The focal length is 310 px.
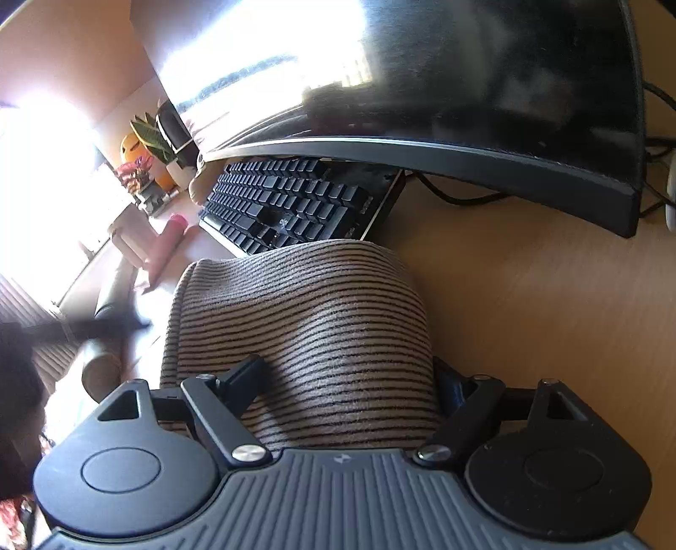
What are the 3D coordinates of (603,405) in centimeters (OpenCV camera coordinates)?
(12.4, 5.9, 10.4)

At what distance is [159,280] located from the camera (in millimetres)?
495

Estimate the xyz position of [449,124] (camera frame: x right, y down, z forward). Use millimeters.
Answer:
(43, -65, 113)

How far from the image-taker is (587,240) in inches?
6.44

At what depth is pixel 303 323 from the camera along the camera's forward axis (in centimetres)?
12.9

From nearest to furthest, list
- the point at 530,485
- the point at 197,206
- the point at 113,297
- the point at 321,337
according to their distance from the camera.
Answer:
1. the point at 530,485
2. the point at 321,337
3. the point at 113,297
4. the point at 197,206

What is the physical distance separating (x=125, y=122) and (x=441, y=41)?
173.4 centimetres

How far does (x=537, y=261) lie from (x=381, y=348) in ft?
0.438

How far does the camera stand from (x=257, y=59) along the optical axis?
192mm

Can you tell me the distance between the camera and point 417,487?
0.152ft

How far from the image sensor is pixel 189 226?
0.621 m

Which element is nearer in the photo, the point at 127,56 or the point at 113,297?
the point at 113,297

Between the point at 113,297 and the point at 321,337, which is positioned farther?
the point at 113,297

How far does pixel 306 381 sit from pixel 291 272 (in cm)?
5.4

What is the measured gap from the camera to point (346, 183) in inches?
9.90

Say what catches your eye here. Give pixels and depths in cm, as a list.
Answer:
- pink tube (168,236): 56.7 cm
- curved monitor (422,85): 10.9 cm
- black keyboard (287,203): 29.1 cm
- wooden desk (527,296): 16.6 cm

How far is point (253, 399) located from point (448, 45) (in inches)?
6.01

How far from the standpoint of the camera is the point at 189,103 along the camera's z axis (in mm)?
428
